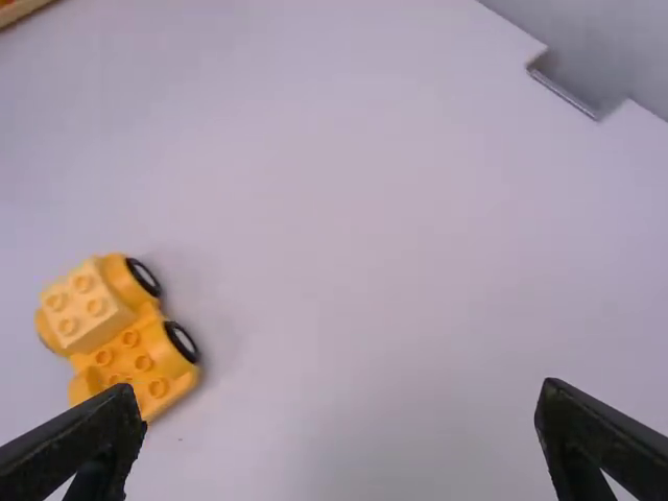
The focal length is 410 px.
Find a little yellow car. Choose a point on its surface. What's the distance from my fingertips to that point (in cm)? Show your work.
Where the fingertips would meet: at (338, 405), depth ~ 9.5 cm
Little yellow car: at (147, 365), depth ~ 20.8 cm
Ahead = object depth - fingertip depth = 20.8 - 9.5 = 11.3 cm
Right of the fingertips ~ -9.6 cm
Down from the fingertips ~ 2.2 cm
Distance = sqrt(ahead**2 + right**2 + down**2) = sqrt(11.3**2 + (-9.6)**2 + 2.2**2) = 15.0 cm
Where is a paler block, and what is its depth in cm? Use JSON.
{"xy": [87, 305], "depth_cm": 20.4}
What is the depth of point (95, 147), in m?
0.29
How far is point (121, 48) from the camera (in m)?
0.33
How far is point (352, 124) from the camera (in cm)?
28.4
